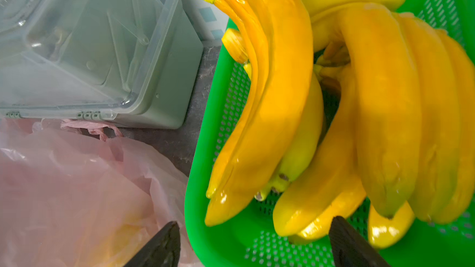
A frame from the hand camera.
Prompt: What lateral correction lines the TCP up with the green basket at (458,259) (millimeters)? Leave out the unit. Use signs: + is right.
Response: 161

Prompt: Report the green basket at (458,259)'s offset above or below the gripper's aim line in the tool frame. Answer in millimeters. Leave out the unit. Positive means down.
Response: 61

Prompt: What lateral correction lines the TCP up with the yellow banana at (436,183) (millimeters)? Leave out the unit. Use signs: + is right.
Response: 121

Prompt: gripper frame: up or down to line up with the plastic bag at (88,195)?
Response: down

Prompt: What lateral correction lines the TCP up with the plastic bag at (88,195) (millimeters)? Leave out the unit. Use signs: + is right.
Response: -186

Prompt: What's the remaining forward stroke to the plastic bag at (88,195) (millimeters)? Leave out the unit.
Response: 90

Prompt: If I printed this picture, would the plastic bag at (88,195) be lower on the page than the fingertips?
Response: no

